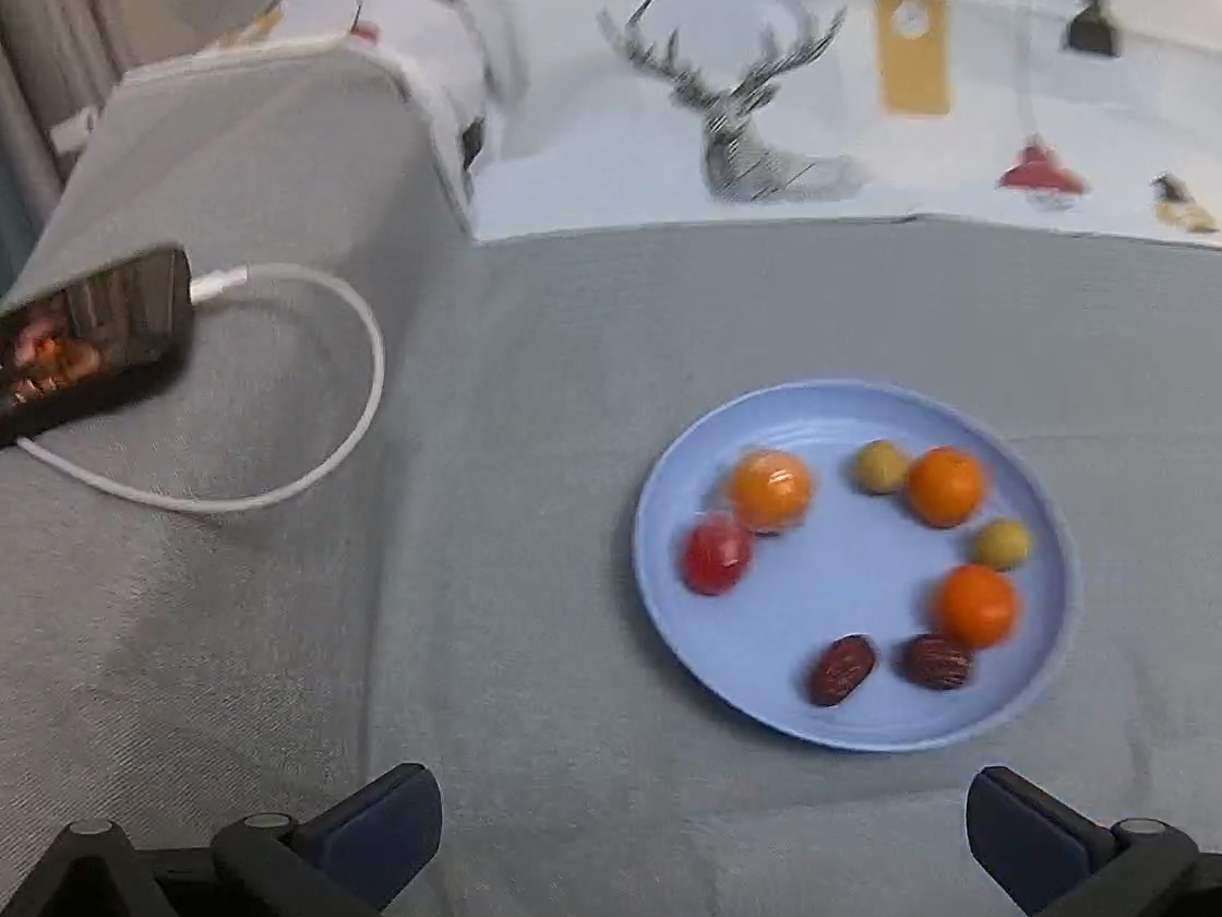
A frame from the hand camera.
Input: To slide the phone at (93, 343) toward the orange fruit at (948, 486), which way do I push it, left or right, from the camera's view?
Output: Right.
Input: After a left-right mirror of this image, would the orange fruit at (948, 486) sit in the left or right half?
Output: Left.
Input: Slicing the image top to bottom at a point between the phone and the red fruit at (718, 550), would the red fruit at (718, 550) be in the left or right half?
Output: Right.
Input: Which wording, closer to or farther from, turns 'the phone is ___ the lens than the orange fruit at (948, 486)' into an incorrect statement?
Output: Farther from.
